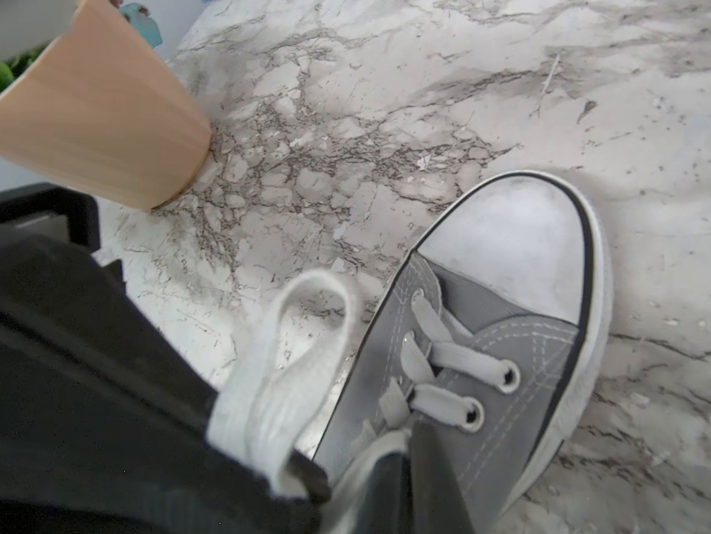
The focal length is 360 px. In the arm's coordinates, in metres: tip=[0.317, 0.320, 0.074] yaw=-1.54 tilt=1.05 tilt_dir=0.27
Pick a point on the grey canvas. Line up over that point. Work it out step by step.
Grey canvas: pixel (514, 348)
Where the gripper would land: (403, 450)
Offset right in the image ≈ 0.029 m
Offset up in the image ≈ 0.029 m
Image right, in the arm's axes = (cos(yaw), sin(yaw)) = (cos(-1.54), sin(-1.54)) = (0.031, -1.000)
Image up, in the arm's axes = (-sin(yaw), cos(yaw)) = (1.000, 0.031)
Move = offset right × image right + offset up × image up = 0.029 × (0.031, -1.000) + 0.029 × (1.000, 0.031) = (0.030, -0.028) m
Goal = tip + move = (0.317, 0.320) + (0.030, -0.028) = (0.347, 0.292) m
Length of the move = √(0.030² + (-0.028)²) = 0.041 m
Lined up before the move (within 0.02 m)? 0.041 ≥ 0.02, so no
